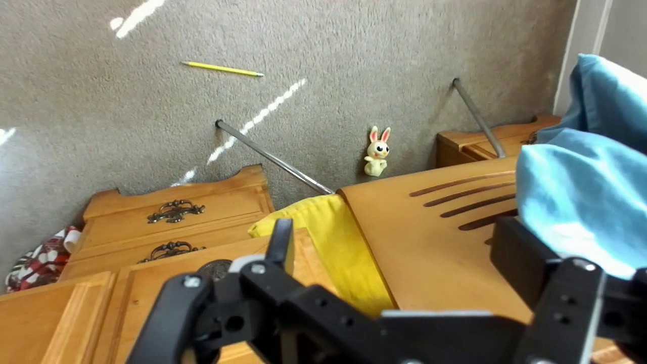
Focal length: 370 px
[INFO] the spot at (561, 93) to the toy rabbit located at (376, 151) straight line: 597 mm
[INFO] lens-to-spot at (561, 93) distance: 1069 mm
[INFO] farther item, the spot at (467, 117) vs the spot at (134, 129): The spot at (467, 117)
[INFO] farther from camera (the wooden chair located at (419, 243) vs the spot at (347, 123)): The spot at (347, 123)
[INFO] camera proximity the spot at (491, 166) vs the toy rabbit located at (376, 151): The spot at (491, 166)
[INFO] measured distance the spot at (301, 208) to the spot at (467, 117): 686 mm
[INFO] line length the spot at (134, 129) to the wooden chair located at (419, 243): 653 mm
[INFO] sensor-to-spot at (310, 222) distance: 497 mm
